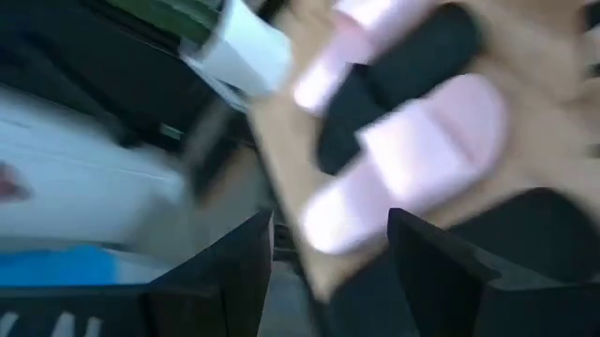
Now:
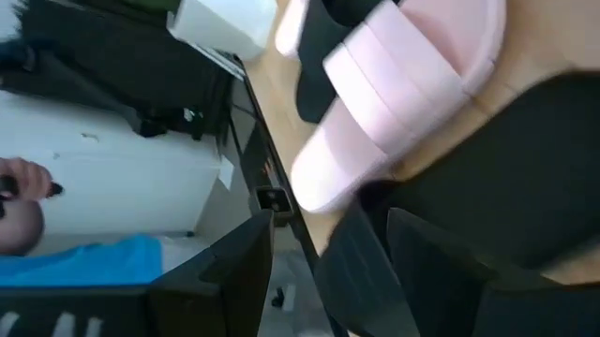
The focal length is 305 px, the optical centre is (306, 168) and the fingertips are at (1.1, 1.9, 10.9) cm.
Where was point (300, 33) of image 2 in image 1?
[329, 98]
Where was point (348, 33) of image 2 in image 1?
[382, 114]
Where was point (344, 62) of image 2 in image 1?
[380, 138]
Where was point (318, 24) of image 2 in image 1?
[351, 99]
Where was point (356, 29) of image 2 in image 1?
[391, 114]
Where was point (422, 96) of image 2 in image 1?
[441, 176]
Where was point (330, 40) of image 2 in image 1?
[363, 114]
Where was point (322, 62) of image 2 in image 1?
[355, 131]
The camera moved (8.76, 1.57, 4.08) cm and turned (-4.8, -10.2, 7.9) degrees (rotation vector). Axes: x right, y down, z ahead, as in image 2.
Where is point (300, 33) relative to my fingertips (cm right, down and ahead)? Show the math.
In image 1: (329, 98)
Lens distortion: small
Without the rotation = (329, 98) rotated by (4.8, 10.2, -7.9) degrees = (374, 62)
Shift in x = 374 - 300 = 74 px
Pixels from centre = 374 - 306 = 68 px
Depth = (focal length × move right - pixels from centre × move ahead) / shift = (305 × 8.76 - 68 × 4.08) / 74 = (2671.8 - 277.44) / 74 = 2394.36 / 74 = 32.4 cm
Right of the camera ≈ -0.6 cm
Down from the camera ≈ -14.5 cm
From the fingertips = (right, down, depth) - fingertips = (-0.6, -14.5, 32.4) - (1.1, 1.9, 10.9) = (-1.7, -16.4, 21.5) cm
Between the fingers? no
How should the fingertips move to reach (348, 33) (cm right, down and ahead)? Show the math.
In image 1: (382, 114)
Lens distortion: small
Without the rotation = (382, 114) rotated by (4.8, 10.2, -7.9) degrees = (434, 68)
Shift in x = 434 - 348 = 86 px
Pixels from centre = 434 - 306 = 128 px
Depth = (focal length × move right - pixels from centre × move ahead) / shift = (305 × 8.76 - 128 × 4.08) / 86 = (2671.8 - 522.24) / 86 = 2149.56 / 86 = 25.0 cm
Right of the camera = (x - centre x) × depth / focal length = (348 - 306) × 25.0 / 305 = 3.4 cm
Down from the camera = (y - centre y) × depth / focal length = (33 - 168) × 25.0 / 305 = -11.1 cm
From the fingertips = (right, down, depth) - fingertips = (3.4, -11.1, 25.0) - (1.1, 1.9, 10.9) = (2.3, -13.0, 14.1) cm
Between the fingers? no
